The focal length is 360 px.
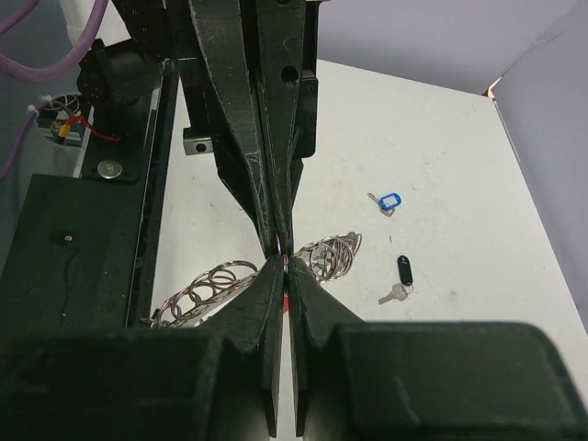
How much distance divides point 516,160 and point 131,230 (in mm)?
765

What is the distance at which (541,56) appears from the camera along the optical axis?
746 mm

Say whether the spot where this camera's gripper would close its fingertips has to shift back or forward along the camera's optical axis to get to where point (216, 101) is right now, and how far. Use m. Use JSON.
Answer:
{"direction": "forward", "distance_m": 0.033}

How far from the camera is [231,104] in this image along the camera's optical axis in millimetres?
156

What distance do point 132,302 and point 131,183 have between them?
0.160 m

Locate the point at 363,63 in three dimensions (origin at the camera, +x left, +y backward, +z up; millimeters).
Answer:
(-157, -794, 342)

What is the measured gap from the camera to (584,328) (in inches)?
24.12

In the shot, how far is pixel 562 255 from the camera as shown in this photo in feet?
2.190

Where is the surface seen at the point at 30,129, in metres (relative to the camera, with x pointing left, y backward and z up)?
(0.349, -0.477, 0.120)

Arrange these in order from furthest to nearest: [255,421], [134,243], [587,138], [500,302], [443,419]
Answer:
[587,138]
[500,302]
[134,243]
[255,421]
[443,419]

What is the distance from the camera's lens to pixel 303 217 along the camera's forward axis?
54.2cm

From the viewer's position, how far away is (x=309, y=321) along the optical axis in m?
0.080

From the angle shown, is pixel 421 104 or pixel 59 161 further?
pixel 421 104

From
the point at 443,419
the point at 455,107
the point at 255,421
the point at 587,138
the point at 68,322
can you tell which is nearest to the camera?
the point at 443,419

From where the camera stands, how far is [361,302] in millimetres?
506

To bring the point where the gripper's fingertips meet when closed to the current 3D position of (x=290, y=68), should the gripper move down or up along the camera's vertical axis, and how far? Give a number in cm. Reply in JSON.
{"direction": "up", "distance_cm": 8.6}

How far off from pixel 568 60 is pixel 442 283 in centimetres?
52.1

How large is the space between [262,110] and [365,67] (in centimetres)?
72.9

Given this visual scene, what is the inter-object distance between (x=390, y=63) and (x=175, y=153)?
53.6 centimetres

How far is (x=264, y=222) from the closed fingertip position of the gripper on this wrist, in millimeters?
21

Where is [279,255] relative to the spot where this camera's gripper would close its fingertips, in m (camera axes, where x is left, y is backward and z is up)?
(0.002, 0.005, 0.004)

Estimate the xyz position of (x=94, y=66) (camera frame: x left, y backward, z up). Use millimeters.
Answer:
(217, -392, 167)

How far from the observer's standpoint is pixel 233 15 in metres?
0.148

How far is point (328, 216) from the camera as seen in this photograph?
556mm

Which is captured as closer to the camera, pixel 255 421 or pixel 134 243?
pixel 255 421

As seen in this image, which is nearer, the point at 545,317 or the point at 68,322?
the point at 68,322

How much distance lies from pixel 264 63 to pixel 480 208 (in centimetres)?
62.9
